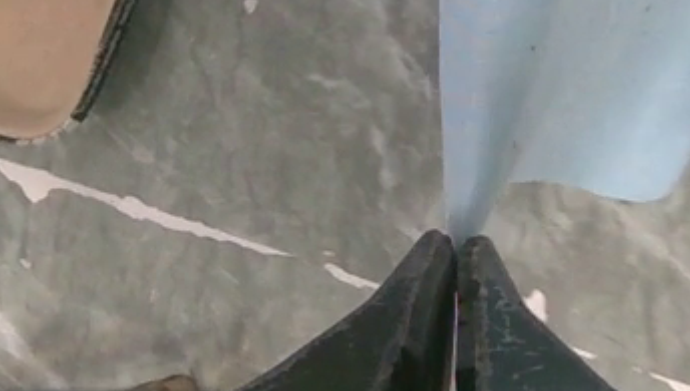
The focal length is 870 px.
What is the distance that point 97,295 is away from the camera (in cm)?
28.9

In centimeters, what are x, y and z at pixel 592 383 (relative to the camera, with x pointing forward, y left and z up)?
(8.1, -2.4, -1.8)

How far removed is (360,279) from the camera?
26.0 centimetres

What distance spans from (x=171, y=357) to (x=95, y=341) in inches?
1.03

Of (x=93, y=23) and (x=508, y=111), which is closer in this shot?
(x=508, y=111)

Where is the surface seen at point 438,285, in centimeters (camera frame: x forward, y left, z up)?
(11.6, -1.3, -1.2)

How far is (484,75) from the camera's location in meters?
0.143

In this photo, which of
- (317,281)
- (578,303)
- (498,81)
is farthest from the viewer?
(317,281)

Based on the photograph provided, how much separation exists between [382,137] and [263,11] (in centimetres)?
5.2

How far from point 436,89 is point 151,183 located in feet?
0.309

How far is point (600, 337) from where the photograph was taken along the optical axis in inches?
9.39

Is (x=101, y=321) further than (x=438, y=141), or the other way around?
(x=101, y=321)

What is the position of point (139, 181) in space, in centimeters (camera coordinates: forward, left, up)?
(28.1, 6.1, 0.5)

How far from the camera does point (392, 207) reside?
0.255 metres

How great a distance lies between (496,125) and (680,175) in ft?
0.349

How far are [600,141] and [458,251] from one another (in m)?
0.111

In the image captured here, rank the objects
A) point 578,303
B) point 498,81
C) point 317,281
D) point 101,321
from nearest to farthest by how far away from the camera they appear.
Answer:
point 498,81 < point 578,303 < point 317,281 < point 101,321

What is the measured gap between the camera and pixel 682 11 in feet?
0.706

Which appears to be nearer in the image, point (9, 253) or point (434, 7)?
point (434, 7)

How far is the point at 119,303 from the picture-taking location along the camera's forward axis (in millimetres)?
287

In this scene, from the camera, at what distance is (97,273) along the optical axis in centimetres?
28.8

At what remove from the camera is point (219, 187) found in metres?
0.272

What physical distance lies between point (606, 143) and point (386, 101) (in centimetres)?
6.5
